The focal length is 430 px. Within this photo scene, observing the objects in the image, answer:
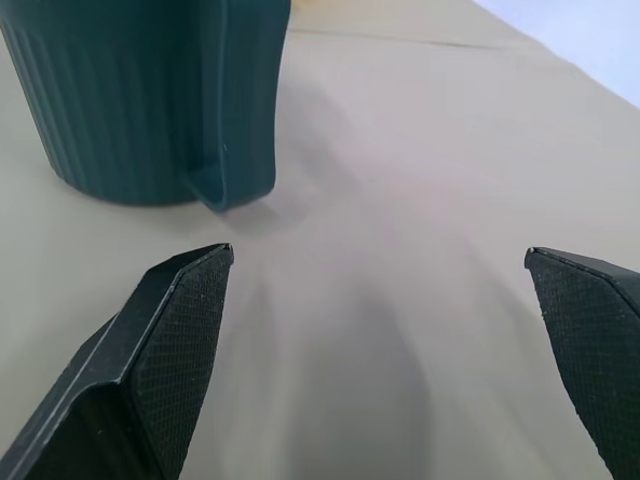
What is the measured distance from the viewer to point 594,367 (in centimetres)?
7.5

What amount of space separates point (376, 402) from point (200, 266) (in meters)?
0.059

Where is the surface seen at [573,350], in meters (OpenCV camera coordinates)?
(0.049, 0.021, 0.082)

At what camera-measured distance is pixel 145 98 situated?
5.11 inches

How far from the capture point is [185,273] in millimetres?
78

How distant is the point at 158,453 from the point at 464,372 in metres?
0.084

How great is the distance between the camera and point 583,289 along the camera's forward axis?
7.9 cm

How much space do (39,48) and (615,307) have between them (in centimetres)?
15.1

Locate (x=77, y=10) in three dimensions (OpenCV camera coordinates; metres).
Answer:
(-0.064, -0.061, 0.110)

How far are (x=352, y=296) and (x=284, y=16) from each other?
3.25 inches

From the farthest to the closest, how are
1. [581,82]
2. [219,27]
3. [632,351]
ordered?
[581,82]
[219,27]
[632,351]

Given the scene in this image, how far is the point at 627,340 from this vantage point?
0.217ft

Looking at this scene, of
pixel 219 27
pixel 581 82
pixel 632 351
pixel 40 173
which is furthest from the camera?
pixel 581 82

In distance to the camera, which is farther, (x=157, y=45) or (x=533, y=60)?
(x=533, y=60)

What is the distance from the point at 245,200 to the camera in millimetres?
149

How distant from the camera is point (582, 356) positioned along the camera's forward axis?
0.079 metres

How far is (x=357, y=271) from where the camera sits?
14.1cm

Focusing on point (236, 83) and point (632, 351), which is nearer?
point (632, 351)

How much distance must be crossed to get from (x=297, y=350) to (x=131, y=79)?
3.65 inches

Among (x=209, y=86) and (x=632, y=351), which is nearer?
(x=632, y=351)

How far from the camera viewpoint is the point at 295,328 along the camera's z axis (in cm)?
12.2

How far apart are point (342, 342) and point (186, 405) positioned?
0.186ft

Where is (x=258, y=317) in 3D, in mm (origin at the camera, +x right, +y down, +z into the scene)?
(-18, 22, 122)
